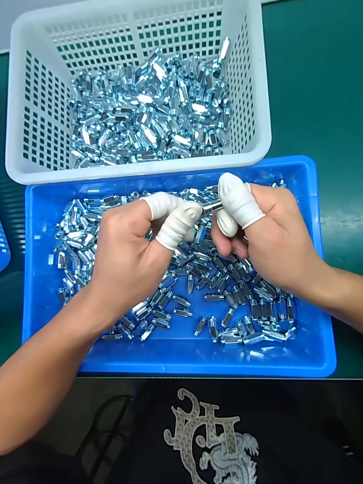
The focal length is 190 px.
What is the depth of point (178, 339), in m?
0.23
